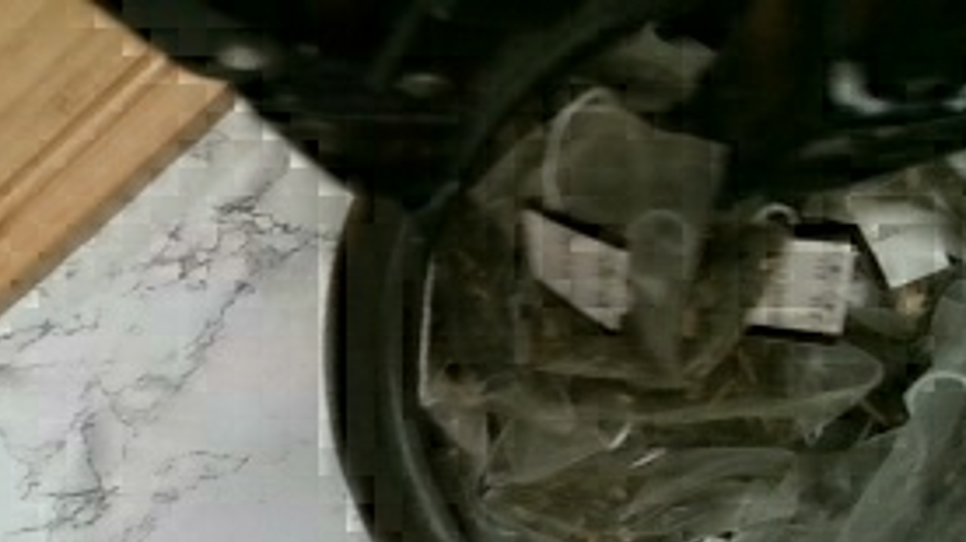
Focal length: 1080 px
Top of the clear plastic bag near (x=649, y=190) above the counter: 152 mm
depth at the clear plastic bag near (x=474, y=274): 205 mm
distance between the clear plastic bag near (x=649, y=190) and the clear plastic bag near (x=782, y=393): 43 mm
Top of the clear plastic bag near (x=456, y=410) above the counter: 136 mm
